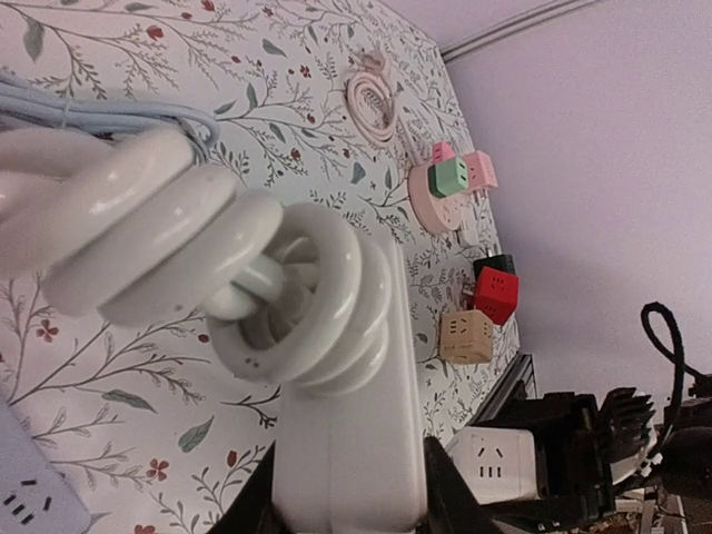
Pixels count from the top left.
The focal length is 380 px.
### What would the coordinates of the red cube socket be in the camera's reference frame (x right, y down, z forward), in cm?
(20.6, 3.8, 51.3)

